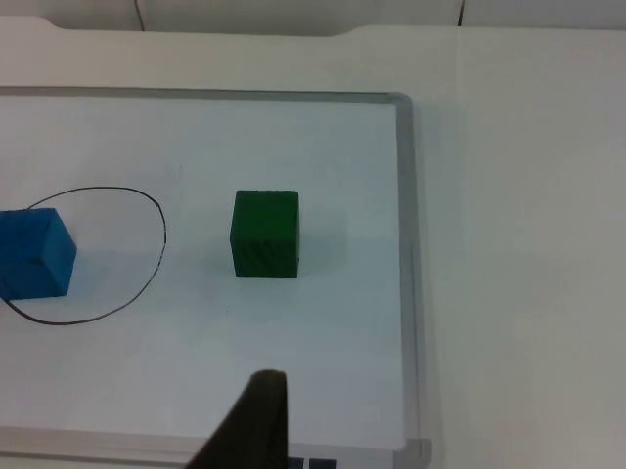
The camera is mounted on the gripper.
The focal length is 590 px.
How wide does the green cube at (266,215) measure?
5.0 centimetres
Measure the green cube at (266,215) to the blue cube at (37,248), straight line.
16.6 centimetres
